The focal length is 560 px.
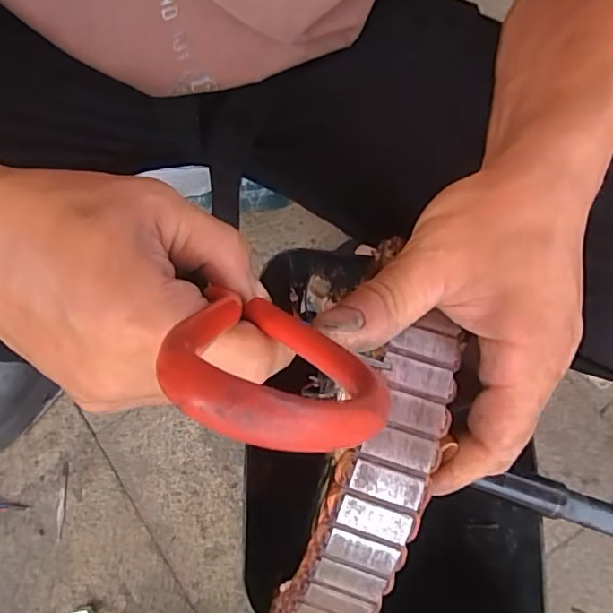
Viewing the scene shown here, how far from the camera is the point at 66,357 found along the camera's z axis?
0.538 feet

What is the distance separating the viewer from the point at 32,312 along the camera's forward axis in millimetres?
162

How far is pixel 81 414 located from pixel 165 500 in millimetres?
136

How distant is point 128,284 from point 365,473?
0.108 m

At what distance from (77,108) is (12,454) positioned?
39.6 cm

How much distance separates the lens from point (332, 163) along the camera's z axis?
0.426m

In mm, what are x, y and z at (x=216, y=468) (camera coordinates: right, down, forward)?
(-102, 178, 600)

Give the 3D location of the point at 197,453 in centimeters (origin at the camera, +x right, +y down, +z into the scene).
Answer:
(-12.4, 16.4, 60.3)

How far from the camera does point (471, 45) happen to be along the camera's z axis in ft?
1.376

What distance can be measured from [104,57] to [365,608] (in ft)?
1.004

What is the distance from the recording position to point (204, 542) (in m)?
0.571

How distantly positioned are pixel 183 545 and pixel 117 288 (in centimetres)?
48.8

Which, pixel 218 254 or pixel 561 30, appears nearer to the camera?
pixel 218 254

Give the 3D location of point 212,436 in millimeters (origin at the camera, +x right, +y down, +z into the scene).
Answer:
(-108, 146, 613)

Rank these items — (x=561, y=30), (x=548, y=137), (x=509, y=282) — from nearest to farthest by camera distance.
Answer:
(x=509, y=282)
(x=548, y=137)
(x=561, y=30)

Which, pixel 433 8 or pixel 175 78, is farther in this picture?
pixel 433 8

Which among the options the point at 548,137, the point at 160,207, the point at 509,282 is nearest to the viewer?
the point at 160,207

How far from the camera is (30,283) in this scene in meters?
0.161

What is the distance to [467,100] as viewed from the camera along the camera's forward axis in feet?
1.389

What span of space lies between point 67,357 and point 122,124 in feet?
0.902

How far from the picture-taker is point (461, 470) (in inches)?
8.52

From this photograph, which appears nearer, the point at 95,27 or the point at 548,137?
the point at 548,137

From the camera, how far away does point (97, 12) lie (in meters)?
0.291
